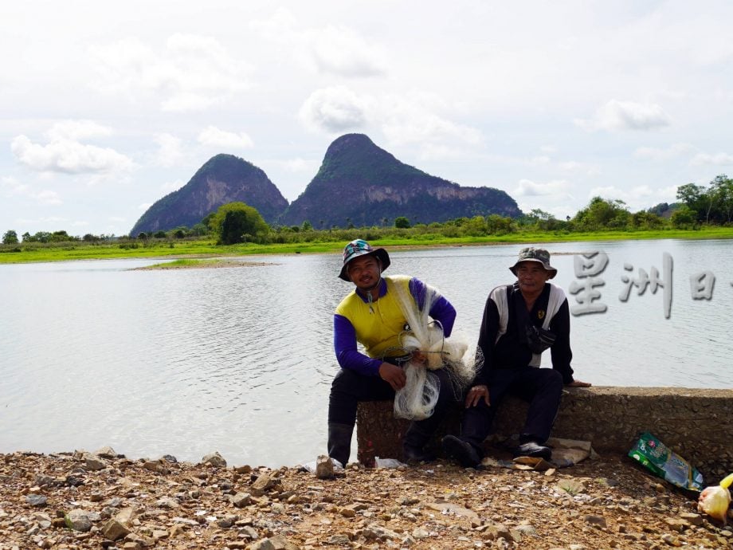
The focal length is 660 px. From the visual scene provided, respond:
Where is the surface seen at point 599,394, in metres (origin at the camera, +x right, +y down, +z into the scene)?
(1.95, 1.00, 5.55)

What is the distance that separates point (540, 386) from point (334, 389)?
1737 millimetres

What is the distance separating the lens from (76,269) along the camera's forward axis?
51685mm

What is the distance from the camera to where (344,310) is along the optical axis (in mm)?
5751

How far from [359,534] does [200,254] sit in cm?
6908

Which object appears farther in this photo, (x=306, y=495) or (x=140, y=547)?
(x=306, y=495)

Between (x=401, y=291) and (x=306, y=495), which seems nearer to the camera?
(x=306, y=495)

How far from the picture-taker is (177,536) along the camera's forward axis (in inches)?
149

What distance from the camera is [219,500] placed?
4.57m

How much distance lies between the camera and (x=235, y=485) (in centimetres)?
503

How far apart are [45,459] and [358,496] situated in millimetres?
3708

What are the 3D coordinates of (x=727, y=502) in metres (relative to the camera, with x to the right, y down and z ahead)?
(2.52, 1.59, 4.65)

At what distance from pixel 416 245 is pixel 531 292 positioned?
68.4 meters

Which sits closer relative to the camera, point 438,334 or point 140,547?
point 140,547

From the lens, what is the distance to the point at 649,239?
2698 inches

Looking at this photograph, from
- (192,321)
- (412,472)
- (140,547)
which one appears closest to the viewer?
(140,547)

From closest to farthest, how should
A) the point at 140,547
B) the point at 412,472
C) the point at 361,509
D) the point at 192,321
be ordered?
the point at 140,547
the point at 361,509
the point at 412,472
the point at 192,321

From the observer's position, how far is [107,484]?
4.97m

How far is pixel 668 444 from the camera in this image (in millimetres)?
5443

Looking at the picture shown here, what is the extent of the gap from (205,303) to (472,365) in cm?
1944

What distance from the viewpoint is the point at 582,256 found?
126 ft

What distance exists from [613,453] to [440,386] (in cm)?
156

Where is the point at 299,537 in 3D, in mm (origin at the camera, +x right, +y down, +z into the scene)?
(-398, 1549, 3866)
